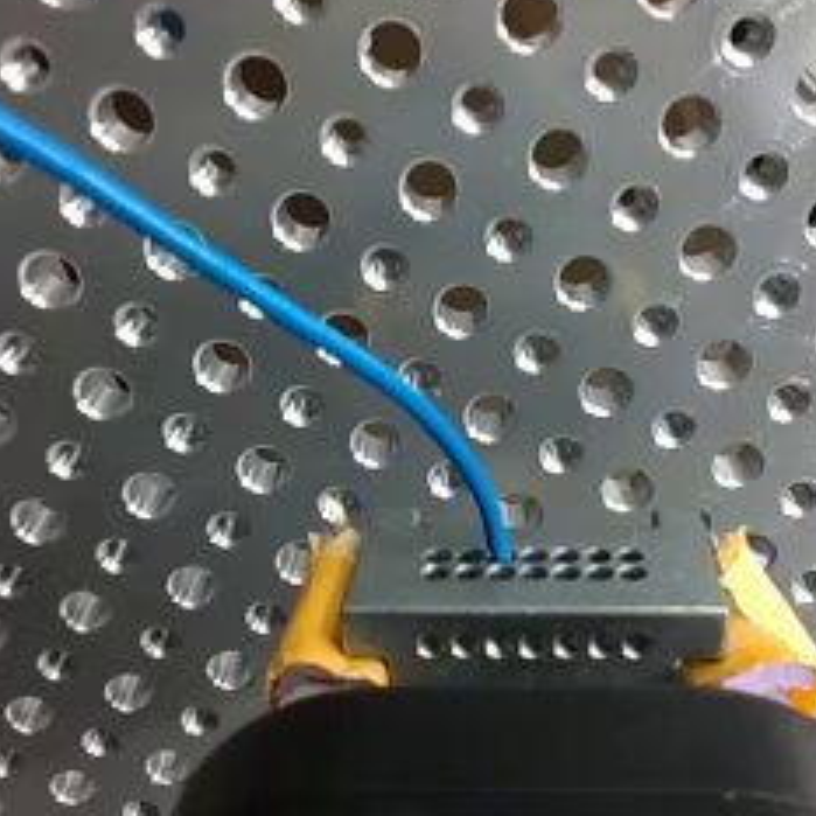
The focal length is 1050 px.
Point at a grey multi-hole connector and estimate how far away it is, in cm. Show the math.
Position in the image: (583, 614)
Opposite edges: (347, 607), (722, 597)
Span in pixels = sqrt((722 - 347)^2 + (607 - 597)^2) = 375 px
Physical span: about 4.0 cm
Distance = focal length * physical span / span in pixels = 1050 * 4.0 / 375 = 11.2 cm
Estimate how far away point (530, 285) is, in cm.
16.8
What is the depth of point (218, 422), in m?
0.176
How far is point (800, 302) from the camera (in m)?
0.172
